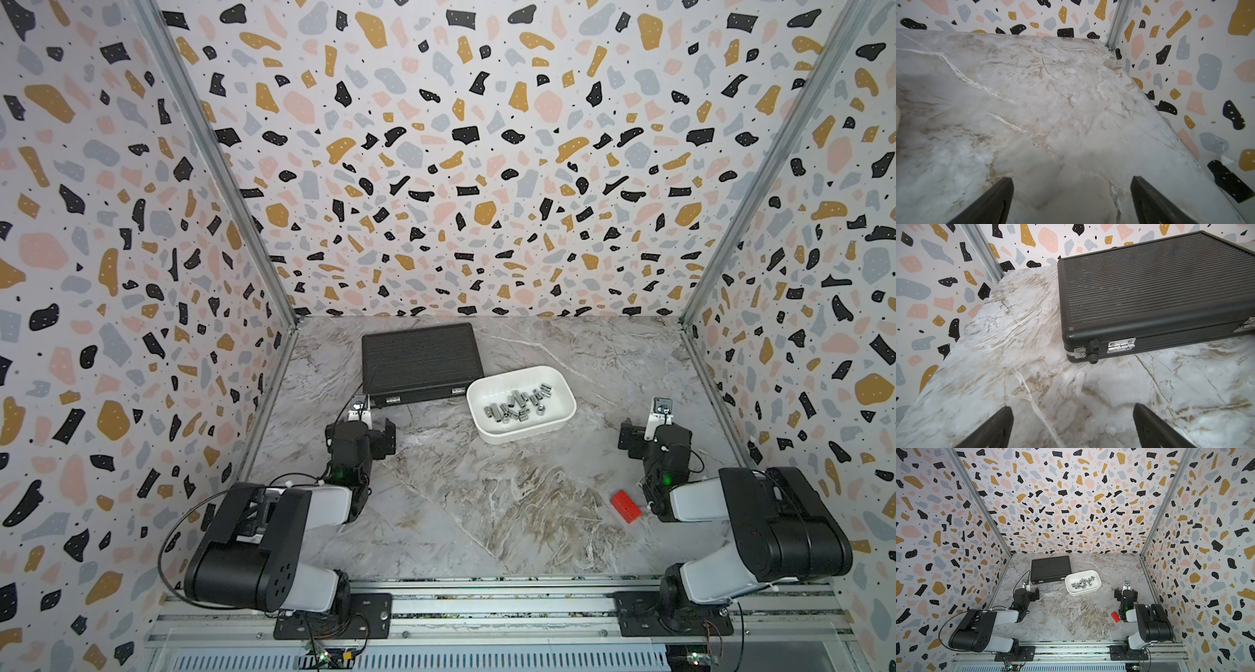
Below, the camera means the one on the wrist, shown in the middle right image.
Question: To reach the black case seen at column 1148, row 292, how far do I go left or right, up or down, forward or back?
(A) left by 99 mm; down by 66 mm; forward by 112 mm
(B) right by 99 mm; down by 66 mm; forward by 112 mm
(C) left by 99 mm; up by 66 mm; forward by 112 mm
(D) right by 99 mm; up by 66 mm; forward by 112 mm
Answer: D

